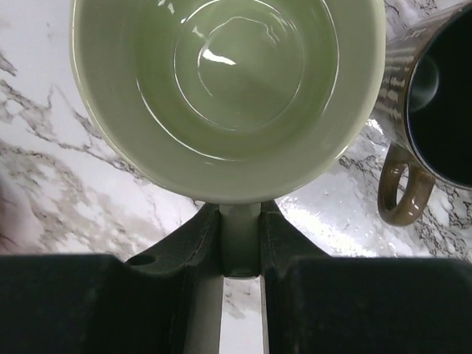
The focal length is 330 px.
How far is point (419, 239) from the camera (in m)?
0.22
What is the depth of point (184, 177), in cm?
11.2
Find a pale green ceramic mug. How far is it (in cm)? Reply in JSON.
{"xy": [228, 69], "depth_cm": 14.5}
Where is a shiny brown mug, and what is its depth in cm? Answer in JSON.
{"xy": [449, 108], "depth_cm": 17.0}
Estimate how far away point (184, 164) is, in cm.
11.9
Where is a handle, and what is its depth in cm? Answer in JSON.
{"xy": [399, 214], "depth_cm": 13.3}
